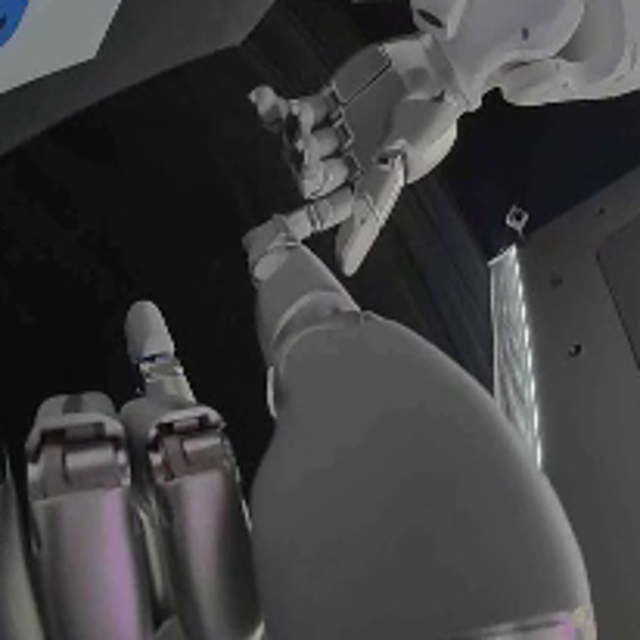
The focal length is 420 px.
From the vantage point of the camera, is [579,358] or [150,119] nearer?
[150,119]

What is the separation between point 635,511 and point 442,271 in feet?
4.440

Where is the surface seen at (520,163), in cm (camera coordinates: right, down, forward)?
(147.4, -92.7, 281.7)

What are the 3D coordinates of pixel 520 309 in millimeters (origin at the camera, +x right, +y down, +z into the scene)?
(1368, -72, 2683)

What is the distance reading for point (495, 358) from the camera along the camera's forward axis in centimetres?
259.5

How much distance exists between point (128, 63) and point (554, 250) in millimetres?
3018

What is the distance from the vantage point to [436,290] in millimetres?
2047

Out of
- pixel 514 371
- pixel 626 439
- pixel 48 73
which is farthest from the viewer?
pixel 514 371

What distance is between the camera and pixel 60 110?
1.132 ft

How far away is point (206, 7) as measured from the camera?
45.8cm

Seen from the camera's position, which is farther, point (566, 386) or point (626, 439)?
point (566, 386)

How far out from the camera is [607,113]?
7.952 feet

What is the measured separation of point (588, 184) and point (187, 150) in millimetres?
2967

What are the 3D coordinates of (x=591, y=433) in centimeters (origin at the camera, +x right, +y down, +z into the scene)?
(128.5, 40.2, 170.7)

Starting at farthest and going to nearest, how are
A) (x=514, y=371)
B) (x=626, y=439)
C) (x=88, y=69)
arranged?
(x=514, y=371) > (x=626, y=439) > (x=88, y=69)

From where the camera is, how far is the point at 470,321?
242.2 cm

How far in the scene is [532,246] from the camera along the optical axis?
2.990 metres

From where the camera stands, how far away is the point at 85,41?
0.287 m

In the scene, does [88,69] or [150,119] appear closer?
[88,69]

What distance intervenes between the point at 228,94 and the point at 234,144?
16.0 centimetres

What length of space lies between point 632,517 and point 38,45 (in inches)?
77.48

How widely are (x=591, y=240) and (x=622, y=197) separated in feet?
1.251

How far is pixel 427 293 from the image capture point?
191.4cm
